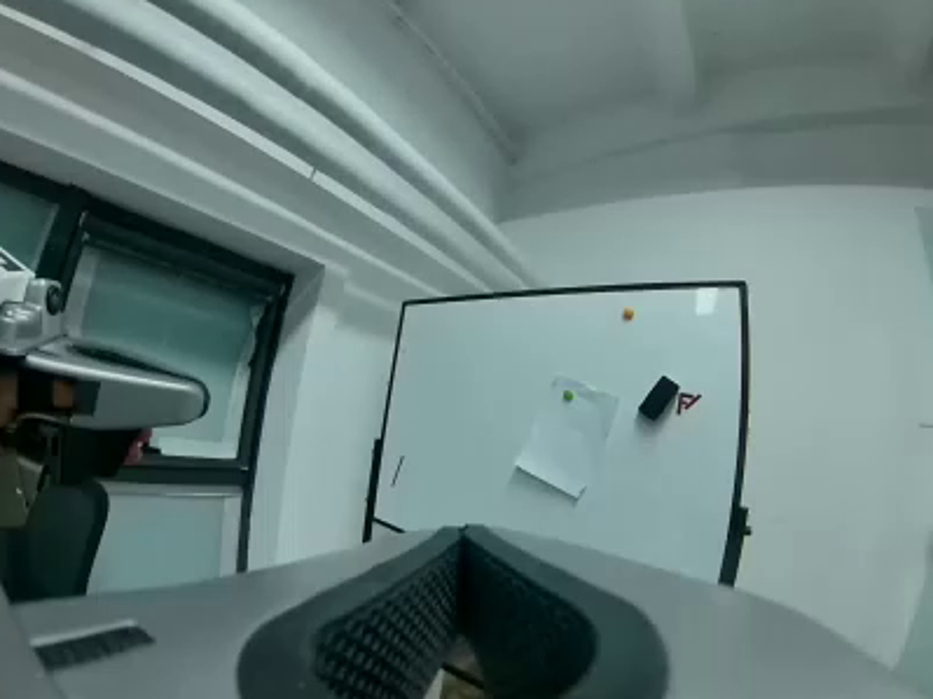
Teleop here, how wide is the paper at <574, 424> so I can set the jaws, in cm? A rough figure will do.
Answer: 22 cm
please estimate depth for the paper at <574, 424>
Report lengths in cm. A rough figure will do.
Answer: 97 cm
